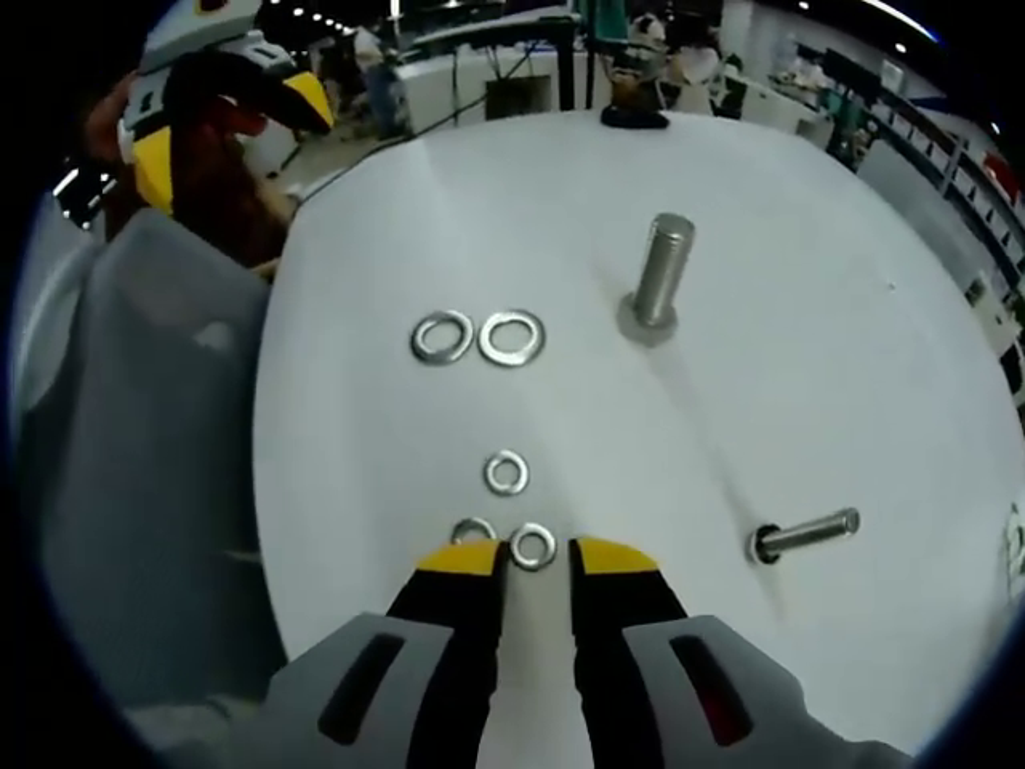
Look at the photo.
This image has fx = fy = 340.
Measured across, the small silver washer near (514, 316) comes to 3.5 cm.
